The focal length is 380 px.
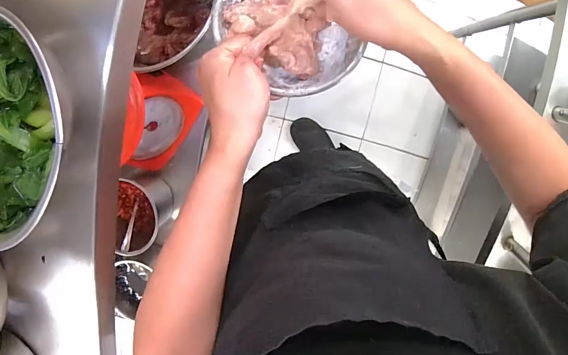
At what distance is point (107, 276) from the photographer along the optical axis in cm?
31.4

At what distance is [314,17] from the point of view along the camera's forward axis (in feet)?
1.311

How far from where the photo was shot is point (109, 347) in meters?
0.336

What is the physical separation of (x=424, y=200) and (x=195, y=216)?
108.6 cm

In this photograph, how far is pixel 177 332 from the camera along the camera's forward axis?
1.008 ft

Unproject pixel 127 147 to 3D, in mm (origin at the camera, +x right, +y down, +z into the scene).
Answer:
(-190, -42, 436)

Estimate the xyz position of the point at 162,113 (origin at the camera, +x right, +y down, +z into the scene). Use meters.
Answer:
(-0.180, -0.101, 0.542)

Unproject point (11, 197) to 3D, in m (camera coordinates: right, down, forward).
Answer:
(-0.198, 0.005, 0.223)

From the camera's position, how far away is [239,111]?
34.7cm

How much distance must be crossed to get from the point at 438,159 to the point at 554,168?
0.964 m

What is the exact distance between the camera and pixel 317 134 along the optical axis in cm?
142.2

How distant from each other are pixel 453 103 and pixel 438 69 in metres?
0.042

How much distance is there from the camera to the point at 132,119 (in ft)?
1.404

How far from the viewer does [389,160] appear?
4.586 feet

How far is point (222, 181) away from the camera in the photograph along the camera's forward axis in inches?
13.71
